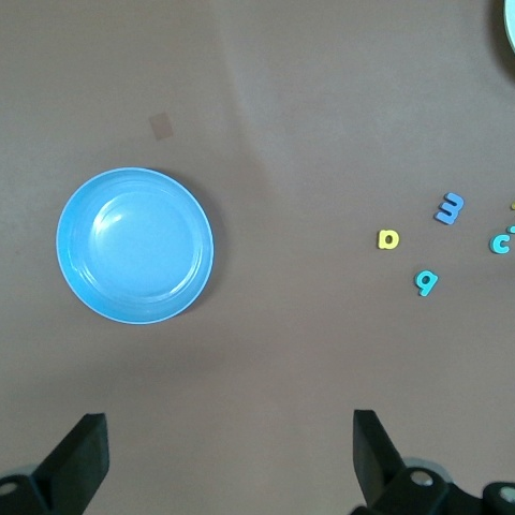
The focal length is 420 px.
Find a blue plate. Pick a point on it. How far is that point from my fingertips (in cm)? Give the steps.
Where the fingertips would meet: pixel (232, 419), depth ~ 16.4 cm
Blue plate: pixel (134, 235), depth ~ 53.7 cm
Forward = object depth - fingertip depth = 53.7 - 16.4 = 37.3 cm
Right of the fingertips ~ -15.0 cm
Down from the fingertips ~ -9.7 cm
Distance = sqrt(forward**2 + right**2 + down**2) = sqrt(37.3**2 + (-15.0)**2 + (-9.7)**2) = 41.4 cm
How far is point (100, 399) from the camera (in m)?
0.58
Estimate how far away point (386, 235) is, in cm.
53.8
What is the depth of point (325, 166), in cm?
52.7
